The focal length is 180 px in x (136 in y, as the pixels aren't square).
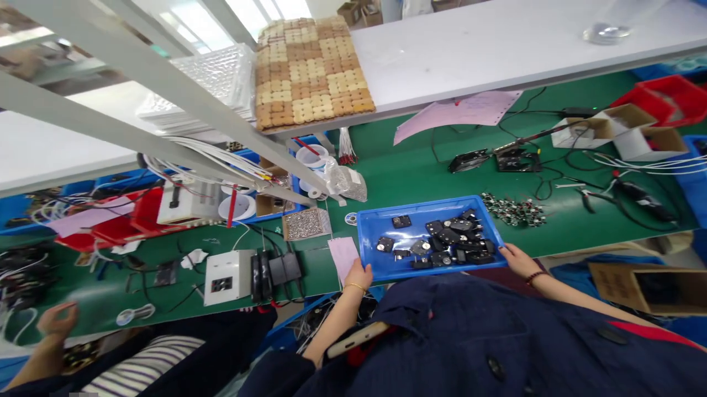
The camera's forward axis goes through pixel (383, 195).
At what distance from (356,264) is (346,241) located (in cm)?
15.1

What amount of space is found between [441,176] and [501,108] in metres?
0.420

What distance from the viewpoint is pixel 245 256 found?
2.116 ft

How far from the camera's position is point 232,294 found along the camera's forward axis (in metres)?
0.577

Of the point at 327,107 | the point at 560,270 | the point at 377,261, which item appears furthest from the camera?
the point at 560,270

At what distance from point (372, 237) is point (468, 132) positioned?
0.705 m

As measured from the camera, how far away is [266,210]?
741 mm

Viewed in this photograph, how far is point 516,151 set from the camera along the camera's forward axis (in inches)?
26.22

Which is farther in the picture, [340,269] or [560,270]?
[560,270]

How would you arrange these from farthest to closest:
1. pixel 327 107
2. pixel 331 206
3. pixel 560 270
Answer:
pixel 560 270 > pixel 331 206 > pixel 327 107

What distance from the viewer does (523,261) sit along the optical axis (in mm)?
460

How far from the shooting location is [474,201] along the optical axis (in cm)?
61.3

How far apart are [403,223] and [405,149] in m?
0.448

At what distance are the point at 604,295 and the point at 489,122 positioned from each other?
1.413 meters

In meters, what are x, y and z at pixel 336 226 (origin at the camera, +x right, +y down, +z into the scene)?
(-0.186, 0.161, 0.697)

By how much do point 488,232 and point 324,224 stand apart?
0.556 m

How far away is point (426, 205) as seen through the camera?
2.075ft

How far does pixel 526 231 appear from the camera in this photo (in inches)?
23.94

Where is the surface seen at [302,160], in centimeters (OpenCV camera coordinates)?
(-34.3, -19.5, 74.7)

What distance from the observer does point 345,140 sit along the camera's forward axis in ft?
2.645

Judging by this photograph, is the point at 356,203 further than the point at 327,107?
Yes

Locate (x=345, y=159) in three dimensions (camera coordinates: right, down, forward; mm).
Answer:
(-169, -208, 777)
